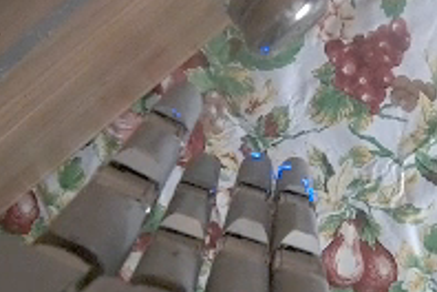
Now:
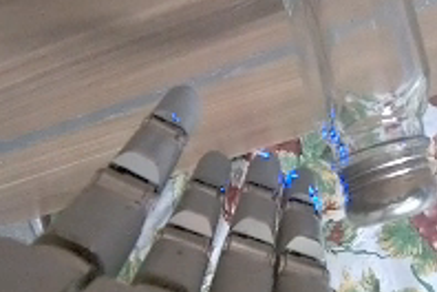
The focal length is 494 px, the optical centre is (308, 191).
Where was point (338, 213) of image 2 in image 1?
[265, 107]
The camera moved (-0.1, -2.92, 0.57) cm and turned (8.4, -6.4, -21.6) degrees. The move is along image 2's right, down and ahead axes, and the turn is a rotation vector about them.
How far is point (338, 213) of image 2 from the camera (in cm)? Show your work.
In image 1: (265, 107)
Lens distortion: small, but non-square pixels can throw off triangulation
Estimated depth ≈ 54.2 cm
